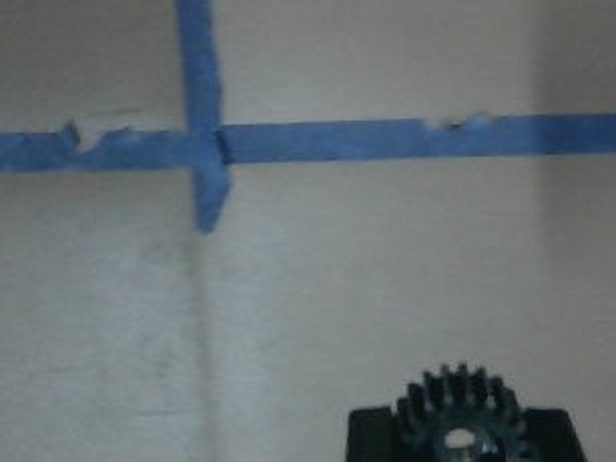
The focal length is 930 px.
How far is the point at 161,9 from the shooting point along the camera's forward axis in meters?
0.229

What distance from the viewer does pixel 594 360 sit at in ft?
0.775

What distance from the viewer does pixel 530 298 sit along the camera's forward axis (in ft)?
0.769

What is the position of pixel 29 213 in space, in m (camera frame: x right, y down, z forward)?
(-0.071, -0.005, 0.248)

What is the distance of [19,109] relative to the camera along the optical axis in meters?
0.241

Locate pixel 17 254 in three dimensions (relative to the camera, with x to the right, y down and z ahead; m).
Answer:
(-0.075, 0.006, 0.252)

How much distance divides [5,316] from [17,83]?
6.2 cm

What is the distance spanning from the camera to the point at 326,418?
0.252m

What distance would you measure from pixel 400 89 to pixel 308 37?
0.026m

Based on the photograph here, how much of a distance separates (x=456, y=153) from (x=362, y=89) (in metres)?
0.028

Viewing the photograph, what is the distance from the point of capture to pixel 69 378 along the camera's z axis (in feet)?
0.851

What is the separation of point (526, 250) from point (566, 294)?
1.5cm

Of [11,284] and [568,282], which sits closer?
[568,282]

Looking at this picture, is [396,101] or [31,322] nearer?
[396,101]

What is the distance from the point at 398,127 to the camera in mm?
228

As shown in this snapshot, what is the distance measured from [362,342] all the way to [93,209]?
0.252 ft

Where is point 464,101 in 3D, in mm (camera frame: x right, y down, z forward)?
(38, -31, 223)

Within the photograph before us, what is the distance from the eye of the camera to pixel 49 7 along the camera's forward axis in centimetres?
23.3

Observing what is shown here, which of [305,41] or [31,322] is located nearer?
[305,41]

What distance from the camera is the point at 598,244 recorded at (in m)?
0.228
